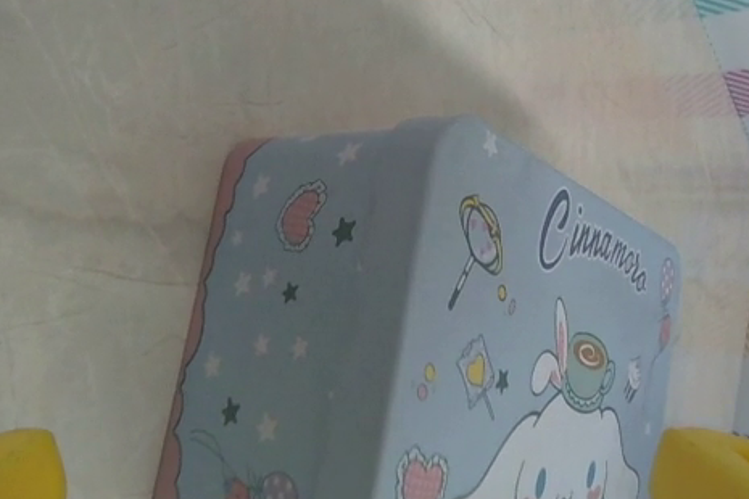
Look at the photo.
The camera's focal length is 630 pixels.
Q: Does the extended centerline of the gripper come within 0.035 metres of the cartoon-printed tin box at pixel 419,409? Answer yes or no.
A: yes
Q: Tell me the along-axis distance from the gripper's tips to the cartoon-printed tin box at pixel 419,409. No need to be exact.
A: 3 centimetres
